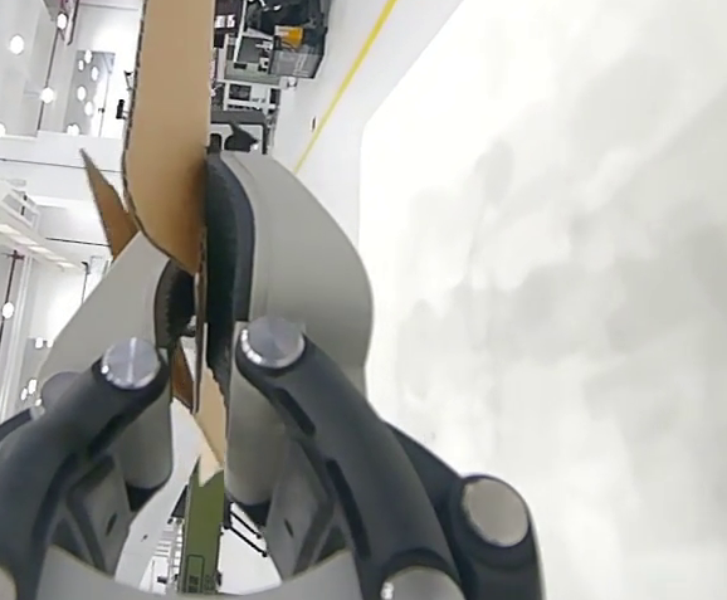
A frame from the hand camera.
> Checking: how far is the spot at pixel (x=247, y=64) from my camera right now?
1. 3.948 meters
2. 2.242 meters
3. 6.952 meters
1. 3.948 meters
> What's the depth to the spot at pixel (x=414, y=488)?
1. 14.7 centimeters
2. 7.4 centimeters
2. 7.4 centimeters
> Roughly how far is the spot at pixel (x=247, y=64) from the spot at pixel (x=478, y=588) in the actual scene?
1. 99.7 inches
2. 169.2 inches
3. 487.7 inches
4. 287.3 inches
2. 169.2 inches
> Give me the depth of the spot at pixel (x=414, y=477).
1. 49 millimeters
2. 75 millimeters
2. 75 millimeters
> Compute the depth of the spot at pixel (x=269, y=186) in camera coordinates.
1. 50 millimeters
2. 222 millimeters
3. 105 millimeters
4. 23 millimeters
3. 105 millimeters
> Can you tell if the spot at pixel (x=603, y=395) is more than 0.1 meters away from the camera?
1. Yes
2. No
1. Yes
